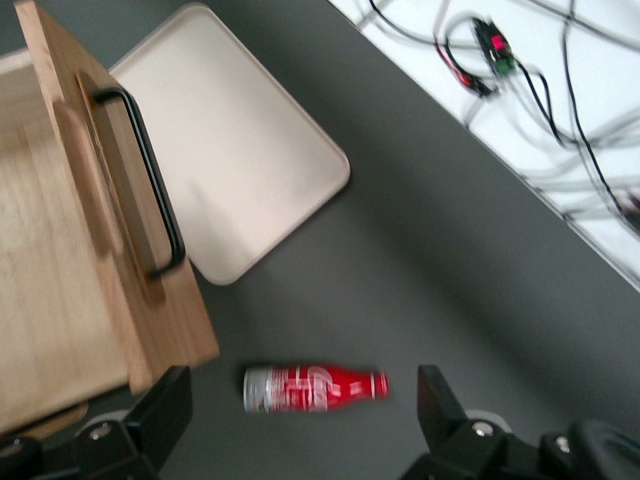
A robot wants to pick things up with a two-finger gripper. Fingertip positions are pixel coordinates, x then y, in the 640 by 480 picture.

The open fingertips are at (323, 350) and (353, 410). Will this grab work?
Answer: Yes

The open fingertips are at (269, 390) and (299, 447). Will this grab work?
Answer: No

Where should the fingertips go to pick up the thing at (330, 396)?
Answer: [[314, 358], [317, 411]]

